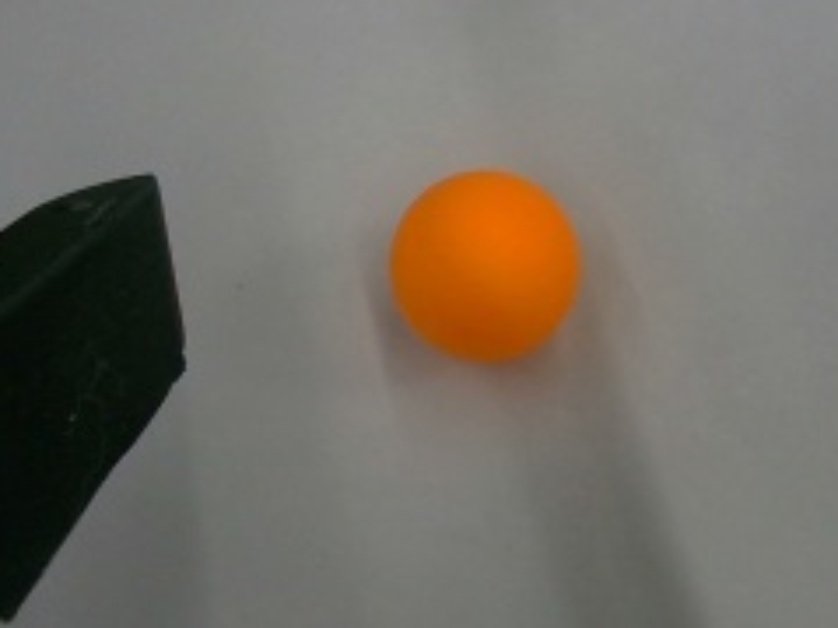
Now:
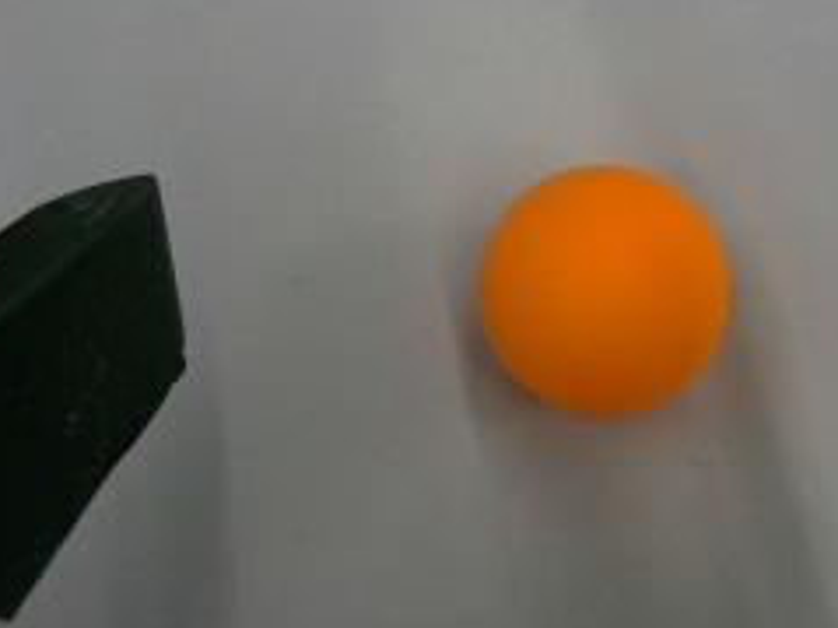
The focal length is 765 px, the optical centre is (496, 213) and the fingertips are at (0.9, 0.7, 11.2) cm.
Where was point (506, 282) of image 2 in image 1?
[411, 259]
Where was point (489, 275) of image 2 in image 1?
[399, 263]
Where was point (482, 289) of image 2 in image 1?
[394, 276]
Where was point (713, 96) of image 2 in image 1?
[574, 125]
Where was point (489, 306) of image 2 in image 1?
[402, 290]
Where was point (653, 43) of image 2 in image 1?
[525, 88]
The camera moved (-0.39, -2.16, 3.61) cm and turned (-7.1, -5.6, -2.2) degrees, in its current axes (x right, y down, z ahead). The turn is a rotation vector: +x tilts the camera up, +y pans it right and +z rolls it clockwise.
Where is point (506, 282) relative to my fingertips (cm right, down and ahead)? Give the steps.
In image 1: (411, 259)
Lens distortion: small
Without the rotation = (411, 259) rotated by (7.1, 5.6, 2.2) degrees = (486, 162)
Disparity in y = 162 - 282 = -120 px
Pixels from centre = 162 - 213 = -51 px
Depth = (focal length * move down - pixels from centre * move ahead) / disparity = (765 * (-2.16) - (-51) * 3.61) / (-120) = (-1652.4 - (-184.11)) / (-120) = -1468.29 / (-120) = 12.2 cm
Right of the camera = (x - centre x) * depth / focal length = (506 - 496) * 12.2 / 765 = 0.2 cm
Down from the camera = (y - centre y) * depth / focal length = (282 - 213) * 12.2 / 765 = 1.1 cm
From the fingertips = (right, down, depth) - fingertips = (0.2, 1.1, 12.2) - (0.9, 0.7, 11.2) = (-0.7, 0.4, 1.0) cm
Between the fingers? maybe
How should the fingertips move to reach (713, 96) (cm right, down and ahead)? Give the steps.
In image 1: (574, 125)
Lens distortion: small
Without the rotation = (574, 125) rotated by (7.1, 5.6, 2.2) degrees = (659, 30)
Disparity in y = 30 - 96 = -66 px
Pixels from centre = 30 - 213 = -183 px
Depth = (focal length * move down - pixels from centre * move ahead) / disparity = (765 * (-2.16) - (-183) * 3.61) / (-66) = (-1652.4 - (-660.63)) / (-66) = -991.77 / (-66) = 15.0 cm
Right of the camera = (x - centre x) * depth / focal length = (713 - 496) * 15.0 / 765 = 4.3 cm
Down from the camera = (y - centre y) * depth / focal length = (96 - 213) * 15.0 / 765 = -2.3 cm
From the fingertips = (right, down, depth) - fingertips = (4.3, -2.3, 15.0) - (0.9, 0.7, 11.2) = (3.4, -3.0, 3.8) cm
Between the fingers? no
